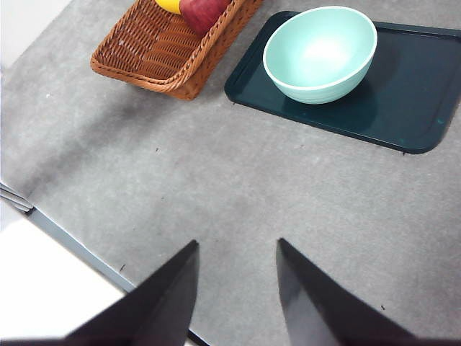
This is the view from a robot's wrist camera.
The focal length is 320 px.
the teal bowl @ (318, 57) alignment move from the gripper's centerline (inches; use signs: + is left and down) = [-4, -2]
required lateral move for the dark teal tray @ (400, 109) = right
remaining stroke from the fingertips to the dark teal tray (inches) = 10
